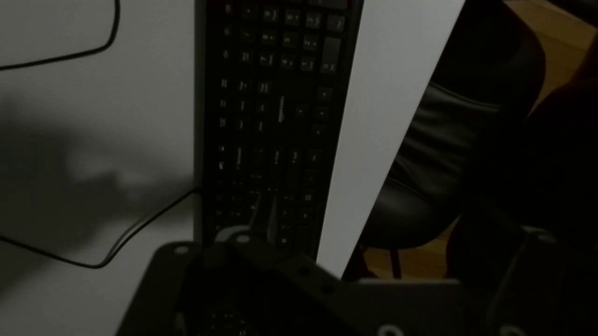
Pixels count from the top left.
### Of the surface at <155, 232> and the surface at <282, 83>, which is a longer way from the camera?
the surface at <155, 232>

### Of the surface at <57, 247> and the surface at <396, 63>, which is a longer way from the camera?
the surface at <57, 247>

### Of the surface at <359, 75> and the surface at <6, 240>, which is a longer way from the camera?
the surface at <6, 240>

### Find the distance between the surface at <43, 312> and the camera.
46.1 centimeters

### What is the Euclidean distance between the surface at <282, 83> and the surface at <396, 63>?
11.4 centimeters

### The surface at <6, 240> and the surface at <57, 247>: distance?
5.7 centimeters

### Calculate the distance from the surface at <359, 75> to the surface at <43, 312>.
51.0 centimeters

